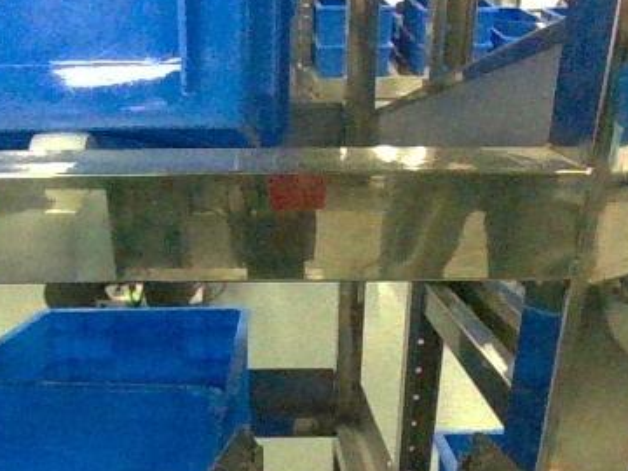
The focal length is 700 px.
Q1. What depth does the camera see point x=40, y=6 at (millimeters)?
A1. I'd estimate 269 mm.

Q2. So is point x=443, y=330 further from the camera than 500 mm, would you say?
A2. yes

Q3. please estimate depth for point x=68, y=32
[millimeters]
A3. Depth: 271 mm.

